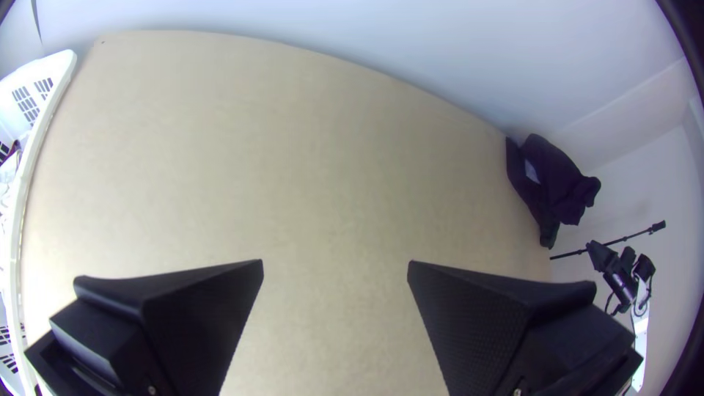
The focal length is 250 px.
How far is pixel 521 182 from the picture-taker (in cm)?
54.5

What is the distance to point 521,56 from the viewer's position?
1.458ft

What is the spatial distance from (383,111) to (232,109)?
0.813ft

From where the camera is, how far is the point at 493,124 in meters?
0.742

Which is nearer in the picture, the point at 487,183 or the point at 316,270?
the point at 316,270

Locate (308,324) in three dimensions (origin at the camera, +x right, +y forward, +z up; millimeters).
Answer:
(-29, 259, -136)

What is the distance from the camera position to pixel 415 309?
1.059 ft

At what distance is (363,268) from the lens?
0.308 m

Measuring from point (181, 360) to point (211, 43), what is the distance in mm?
420

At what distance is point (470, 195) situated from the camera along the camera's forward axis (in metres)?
0.452

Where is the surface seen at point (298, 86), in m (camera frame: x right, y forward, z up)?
(-0.053, 0.349, 0.175)

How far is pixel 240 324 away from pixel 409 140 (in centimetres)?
40.1

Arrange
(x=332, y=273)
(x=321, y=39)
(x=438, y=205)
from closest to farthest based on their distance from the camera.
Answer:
(x=332, y=273) → (x=438, y=205) → (x=321, y=39)

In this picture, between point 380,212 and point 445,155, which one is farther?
point 445,155

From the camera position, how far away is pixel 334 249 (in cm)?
29.9

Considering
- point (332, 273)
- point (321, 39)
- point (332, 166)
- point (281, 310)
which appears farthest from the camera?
point (321, 39)

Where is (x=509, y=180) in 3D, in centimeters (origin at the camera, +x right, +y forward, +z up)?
(46.9, 56.0, 6.0)

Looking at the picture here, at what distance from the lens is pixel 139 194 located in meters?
0.218

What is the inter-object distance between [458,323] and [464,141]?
53.1 centimetres

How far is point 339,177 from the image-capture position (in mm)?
332

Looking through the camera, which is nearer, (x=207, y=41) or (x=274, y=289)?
(x=274, y=289)

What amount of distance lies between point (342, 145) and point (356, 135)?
33 mm

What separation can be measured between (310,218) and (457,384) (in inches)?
9.84
